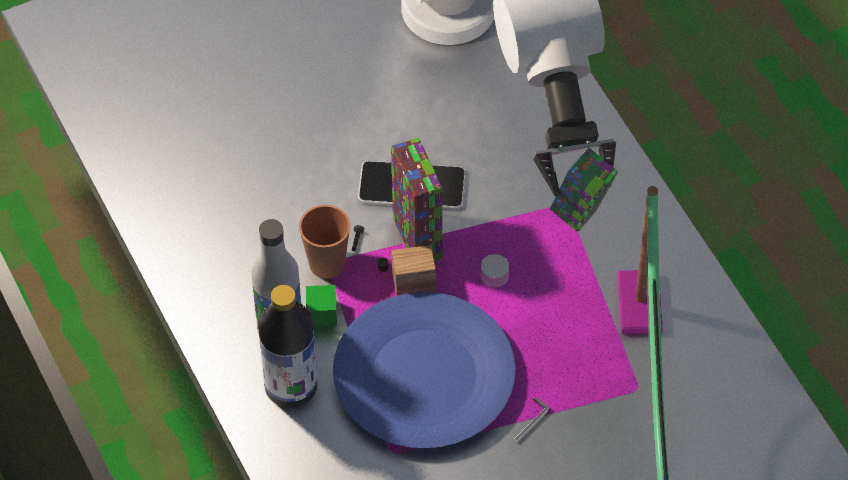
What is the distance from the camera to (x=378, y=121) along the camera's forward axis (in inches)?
146.77

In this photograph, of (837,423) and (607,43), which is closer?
(837,423)

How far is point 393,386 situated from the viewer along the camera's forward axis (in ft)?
11.435

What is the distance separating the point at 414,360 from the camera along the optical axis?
350.7cm

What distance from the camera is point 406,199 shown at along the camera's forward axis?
351.0cm

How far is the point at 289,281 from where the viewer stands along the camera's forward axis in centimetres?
341.0

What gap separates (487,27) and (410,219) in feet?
1.336

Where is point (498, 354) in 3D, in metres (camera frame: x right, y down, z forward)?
(0.096, 0.148, 3.500)

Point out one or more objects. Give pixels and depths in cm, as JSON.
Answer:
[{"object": "cup", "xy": [325, 239], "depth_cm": 358.9}, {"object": "hex key", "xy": [535, 419], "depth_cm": 345.5}]

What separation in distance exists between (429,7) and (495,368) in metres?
0.582

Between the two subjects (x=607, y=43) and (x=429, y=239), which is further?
(x=607, y=43)

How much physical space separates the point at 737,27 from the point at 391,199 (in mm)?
1305

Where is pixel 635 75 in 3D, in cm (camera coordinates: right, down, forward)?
(36.7, -28.6, 470.4)

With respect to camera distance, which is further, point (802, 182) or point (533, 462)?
point (802, 182)

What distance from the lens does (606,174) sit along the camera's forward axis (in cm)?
320.9

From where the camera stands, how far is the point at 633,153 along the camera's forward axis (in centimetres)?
369.5

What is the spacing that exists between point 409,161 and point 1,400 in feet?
2.334

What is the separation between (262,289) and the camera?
11.206 ft
